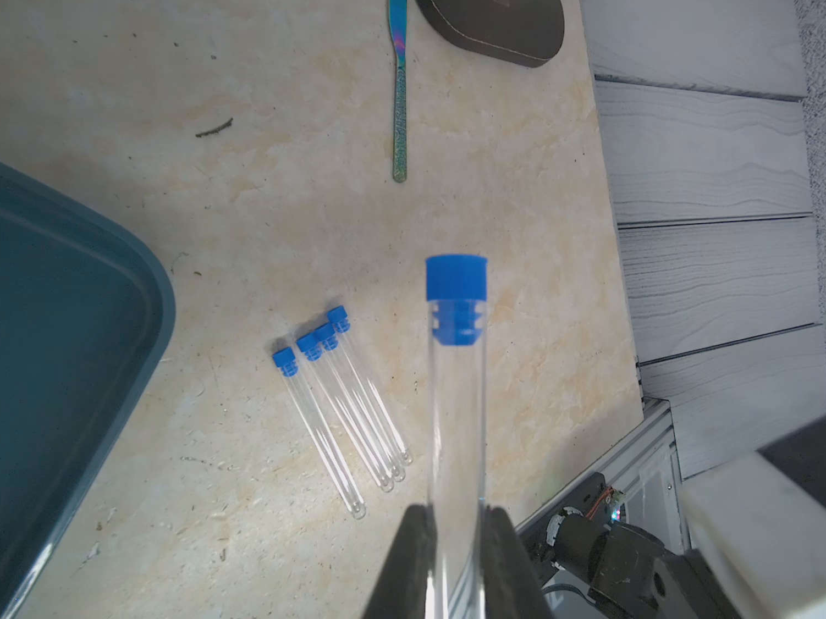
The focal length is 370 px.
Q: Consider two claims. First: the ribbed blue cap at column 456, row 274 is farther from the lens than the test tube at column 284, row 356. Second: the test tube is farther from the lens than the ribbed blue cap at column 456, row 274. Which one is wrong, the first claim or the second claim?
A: the first claim
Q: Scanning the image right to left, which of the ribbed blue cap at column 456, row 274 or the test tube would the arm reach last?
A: the test tube
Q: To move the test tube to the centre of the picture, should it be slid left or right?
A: right
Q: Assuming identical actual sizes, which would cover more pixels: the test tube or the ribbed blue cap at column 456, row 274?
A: the ribbed blue cap
